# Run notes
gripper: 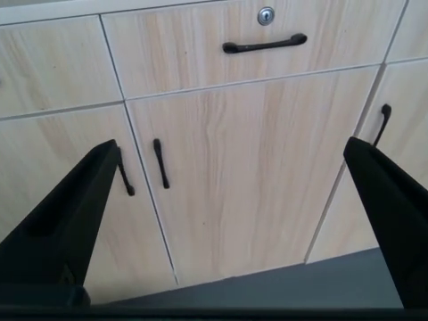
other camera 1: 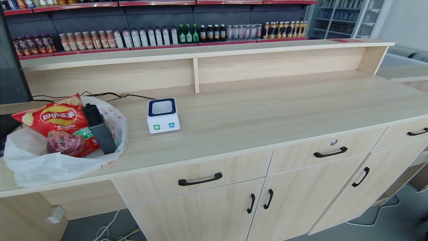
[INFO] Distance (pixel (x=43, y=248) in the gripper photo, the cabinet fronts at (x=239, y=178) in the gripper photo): 63.3 centimetres
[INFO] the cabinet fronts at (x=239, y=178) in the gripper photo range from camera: 69.6 centimetres
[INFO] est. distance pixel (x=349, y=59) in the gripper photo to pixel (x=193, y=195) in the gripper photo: 43.4 centimetres
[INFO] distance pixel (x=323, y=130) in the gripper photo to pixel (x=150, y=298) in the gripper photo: 85.2 centimetres
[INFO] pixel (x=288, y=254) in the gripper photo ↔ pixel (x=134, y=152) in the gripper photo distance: 78.9 centimetres
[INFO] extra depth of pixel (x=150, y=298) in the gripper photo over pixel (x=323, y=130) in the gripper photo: 41.6 centimetres
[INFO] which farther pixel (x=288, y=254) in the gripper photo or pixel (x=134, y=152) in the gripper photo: pixel (x=288, y=254) in the gripper photo
